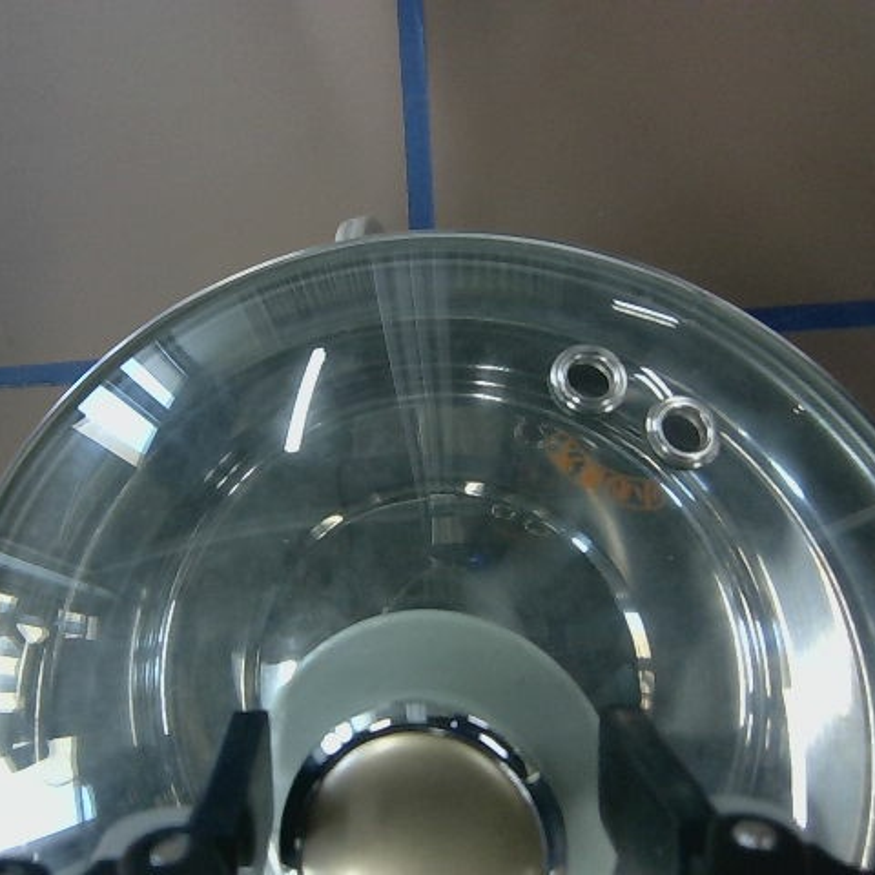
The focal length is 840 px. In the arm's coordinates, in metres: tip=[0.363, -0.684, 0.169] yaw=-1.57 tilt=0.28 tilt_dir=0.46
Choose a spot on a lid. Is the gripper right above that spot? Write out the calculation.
Lid: at (544, 442)
Spot straight below the gripper: (432, 748)
Error right in the picture ~ 0.030 m
Error up in the picture ~ 0.073 m
Picture right, in the arm's axes = (cos(yaw), sin(yaw)) = (cos(-1.57), sin(-1.57)) = (0.001, -1.000)
Picture up, in the arm's axes = (-sin(yaw), cos(yaw)) = (1.000, 0.001)
Move = error right * picture right + error up * picture up = 0.030 * (0.001, -1.000) + 0.073 * (1.000, 0.001) = (0.073, -0.030) m
New position = tip + move = (0.363, -0.684) + (0.073, -0.030) = (0.436, -0.714) m
Distance to move = sqrt(0.073**2 + (-0.030)**2) = 0.079 m
Lined up (within 0.02 m)? 0.079 >= 0.02, so no
